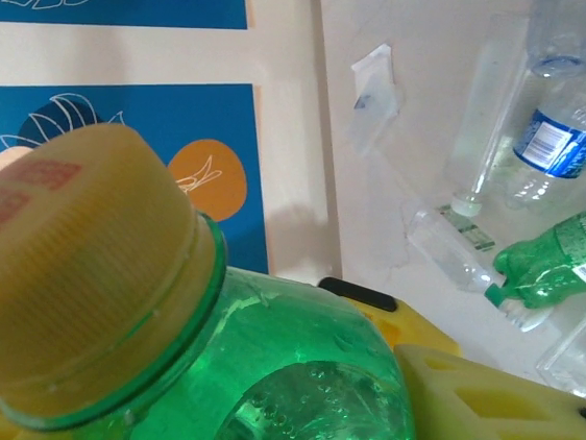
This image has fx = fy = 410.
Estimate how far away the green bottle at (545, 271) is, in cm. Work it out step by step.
Actual size ≈ 5.8 cm
Endpoints: (533, 240), (559, 303)
Apparent size = √((559 - 533)² + (303 - 240)²) = 68 px
Distance from the camera = focal length · actual size / apparent size = 410 · 5.8 / 68 = 35.0 cm
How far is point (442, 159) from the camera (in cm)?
52.6
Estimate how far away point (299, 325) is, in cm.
7.1
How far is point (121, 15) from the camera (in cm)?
74.1
